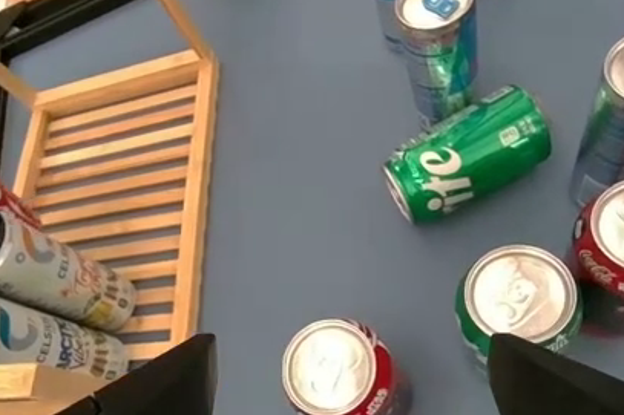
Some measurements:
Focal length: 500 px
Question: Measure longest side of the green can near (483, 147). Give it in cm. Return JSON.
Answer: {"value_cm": 12.2}

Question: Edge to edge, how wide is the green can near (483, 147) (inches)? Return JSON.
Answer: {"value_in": 2.5}

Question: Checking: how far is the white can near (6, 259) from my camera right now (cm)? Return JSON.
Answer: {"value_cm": 34.8}

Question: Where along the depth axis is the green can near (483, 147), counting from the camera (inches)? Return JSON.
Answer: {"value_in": 14.3}

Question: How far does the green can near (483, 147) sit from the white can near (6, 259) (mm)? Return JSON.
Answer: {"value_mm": 352}

